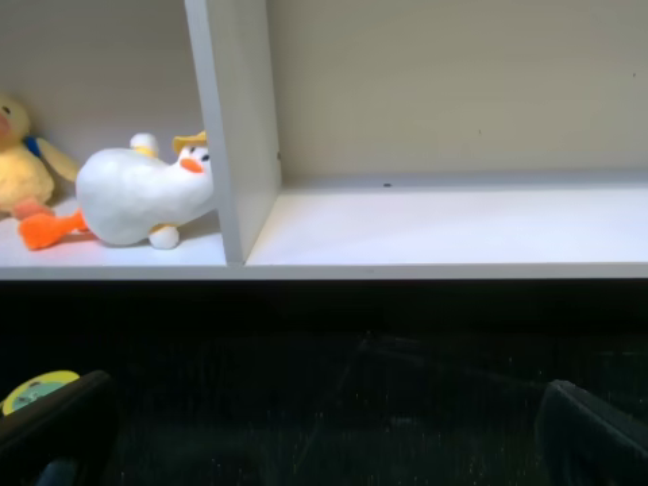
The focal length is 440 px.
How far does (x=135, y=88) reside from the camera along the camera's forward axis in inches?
18.05

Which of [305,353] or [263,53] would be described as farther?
[263,53]

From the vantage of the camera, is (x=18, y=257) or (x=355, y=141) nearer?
(x=18, y=257)

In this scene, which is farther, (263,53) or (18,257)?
(263,53)

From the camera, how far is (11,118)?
0.456 metres

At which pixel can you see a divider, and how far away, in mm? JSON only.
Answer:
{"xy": [230, 128], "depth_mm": 320}

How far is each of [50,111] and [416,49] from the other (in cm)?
39.3

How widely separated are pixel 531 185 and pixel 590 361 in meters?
0.199

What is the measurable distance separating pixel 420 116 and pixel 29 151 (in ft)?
1.348

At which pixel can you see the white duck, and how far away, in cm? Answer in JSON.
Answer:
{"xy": [143, 196], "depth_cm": 35.4}

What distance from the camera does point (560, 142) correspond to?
1.541 ft

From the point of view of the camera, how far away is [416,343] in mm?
341

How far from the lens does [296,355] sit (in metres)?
0.338

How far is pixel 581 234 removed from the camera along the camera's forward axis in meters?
0.352

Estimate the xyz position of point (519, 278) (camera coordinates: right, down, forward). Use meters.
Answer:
(0.160, 0.029, 0.357)

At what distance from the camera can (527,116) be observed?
0.461 metres

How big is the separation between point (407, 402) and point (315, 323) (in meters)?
0.105

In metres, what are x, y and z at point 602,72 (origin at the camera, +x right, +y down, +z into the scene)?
(0.281, -0.172, 0.437)

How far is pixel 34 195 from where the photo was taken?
1.452 ft
